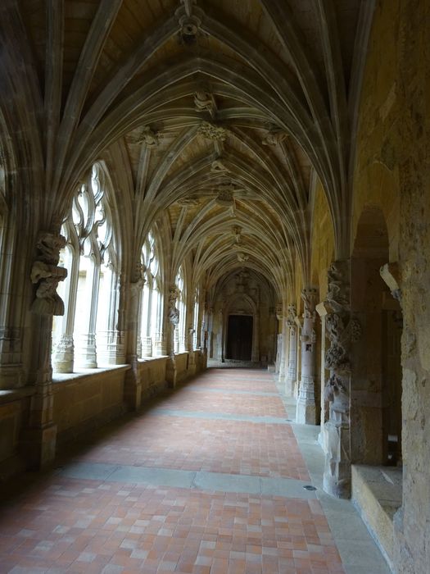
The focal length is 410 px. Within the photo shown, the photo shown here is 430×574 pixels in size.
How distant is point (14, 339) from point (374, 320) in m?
4.54

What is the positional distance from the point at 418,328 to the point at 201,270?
17.4 m

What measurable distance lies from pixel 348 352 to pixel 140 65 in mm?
4781

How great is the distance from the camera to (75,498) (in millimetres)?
4285

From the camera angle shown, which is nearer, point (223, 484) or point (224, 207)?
point (223, 484)

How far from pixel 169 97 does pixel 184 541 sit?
6.24m

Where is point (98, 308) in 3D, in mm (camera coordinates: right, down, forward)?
(-2684, 501, 9398)

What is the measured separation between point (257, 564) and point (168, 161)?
26.4 ft

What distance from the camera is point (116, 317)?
923 cm

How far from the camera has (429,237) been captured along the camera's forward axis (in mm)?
2408

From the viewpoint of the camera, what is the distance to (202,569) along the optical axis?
3107mm

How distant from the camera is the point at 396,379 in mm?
6172

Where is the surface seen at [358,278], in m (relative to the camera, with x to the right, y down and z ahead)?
(1.77, -0.11, 5.04)

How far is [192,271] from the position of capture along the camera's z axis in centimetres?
1883

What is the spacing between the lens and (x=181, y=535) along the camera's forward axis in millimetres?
3609

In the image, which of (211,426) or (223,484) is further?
(211,426)

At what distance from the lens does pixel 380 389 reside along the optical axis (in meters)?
4.81

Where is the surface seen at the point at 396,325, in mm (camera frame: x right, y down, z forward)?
(2694, 564, 6035)

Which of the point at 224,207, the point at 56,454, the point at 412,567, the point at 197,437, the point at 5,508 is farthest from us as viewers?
the point at 224,207

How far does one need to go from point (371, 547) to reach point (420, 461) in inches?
61.4

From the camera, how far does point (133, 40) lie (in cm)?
564

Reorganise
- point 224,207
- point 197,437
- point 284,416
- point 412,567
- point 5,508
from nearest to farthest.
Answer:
point 412,567
point 5,508
point 197,437
point 284,416
point 224,207
